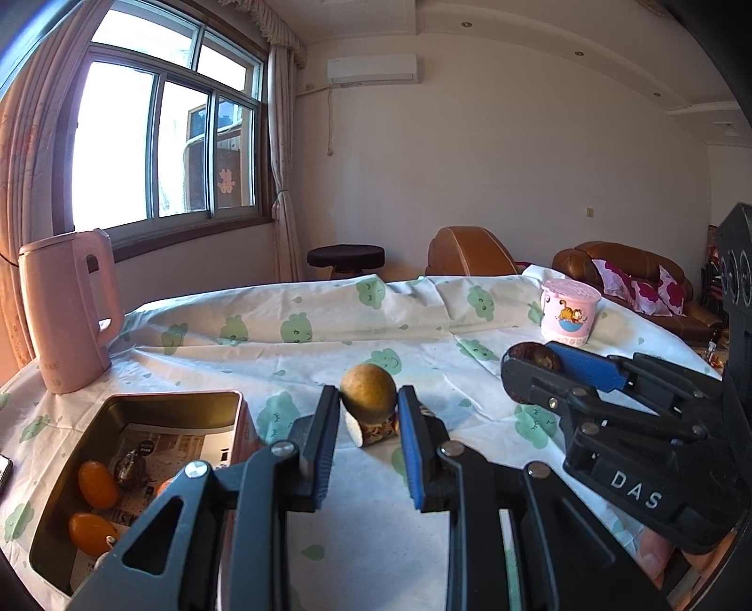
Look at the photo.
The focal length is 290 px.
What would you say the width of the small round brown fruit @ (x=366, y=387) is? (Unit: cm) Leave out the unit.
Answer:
2.6
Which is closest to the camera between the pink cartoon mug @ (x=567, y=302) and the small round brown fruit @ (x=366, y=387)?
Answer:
small round brown fruit
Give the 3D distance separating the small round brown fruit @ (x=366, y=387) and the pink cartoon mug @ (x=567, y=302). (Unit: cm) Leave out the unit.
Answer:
36.5
